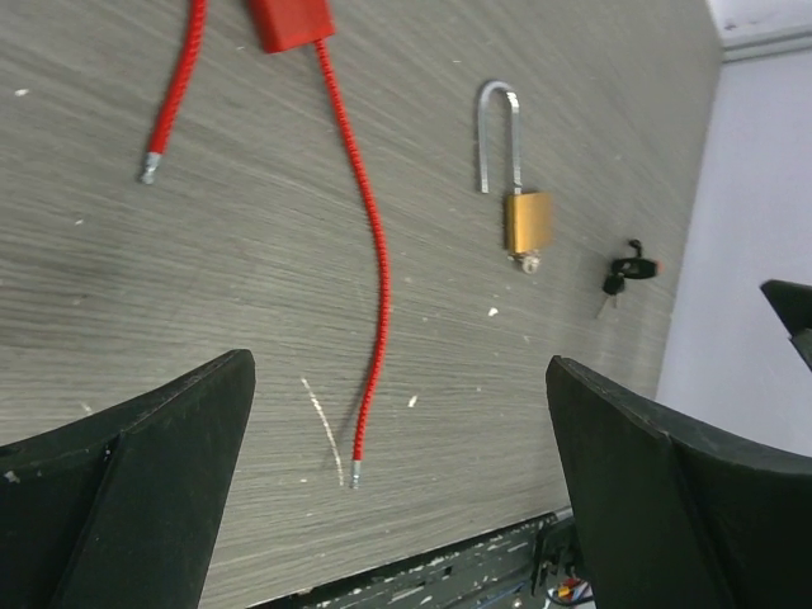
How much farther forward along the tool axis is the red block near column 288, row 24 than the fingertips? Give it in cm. The red block near column 288, row 24 is 15.0 centimeters ahead.
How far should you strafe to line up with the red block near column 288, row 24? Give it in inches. Approximately 2.0 inches to the left.
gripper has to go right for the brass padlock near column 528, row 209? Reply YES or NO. YES
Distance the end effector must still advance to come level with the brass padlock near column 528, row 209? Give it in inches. 8.8 inches ahead.
